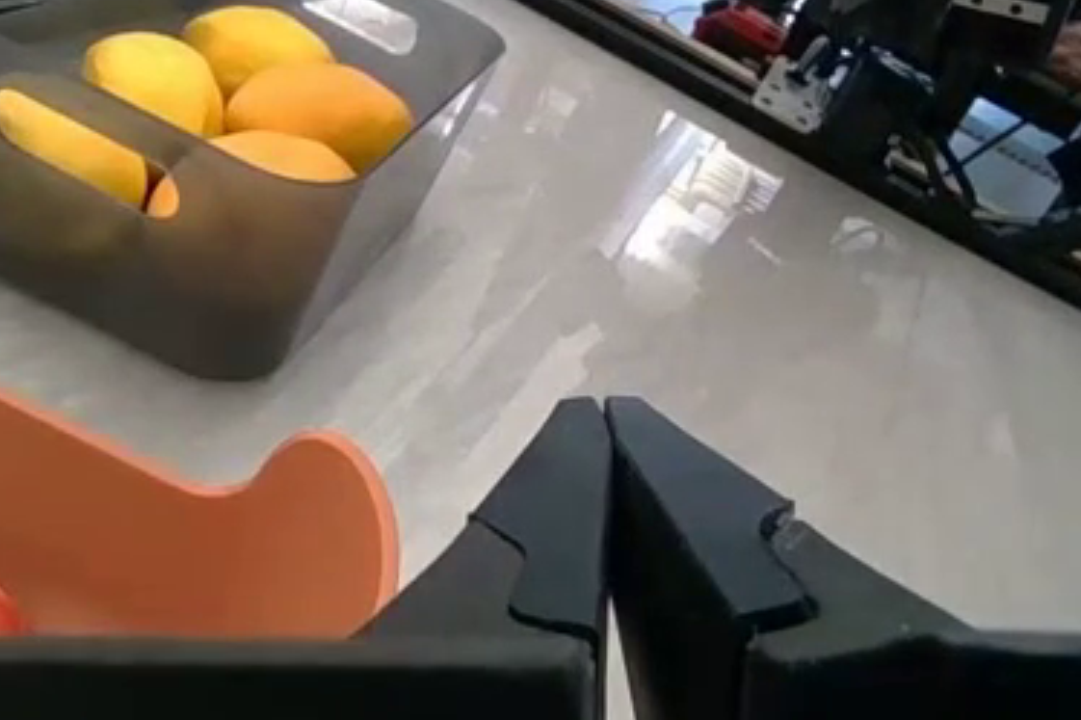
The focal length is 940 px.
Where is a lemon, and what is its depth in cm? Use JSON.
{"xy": [145, 67], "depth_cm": 32.4}
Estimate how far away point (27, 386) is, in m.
0.259
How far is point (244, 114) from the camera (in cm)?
33.8
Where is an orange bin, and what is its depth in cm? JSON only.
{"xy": [134, 553], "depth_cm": 19.6}
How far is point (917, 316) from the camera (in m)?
0.543
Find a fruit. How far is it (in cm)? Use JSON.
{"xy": [319, 99], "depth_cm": 34.3}
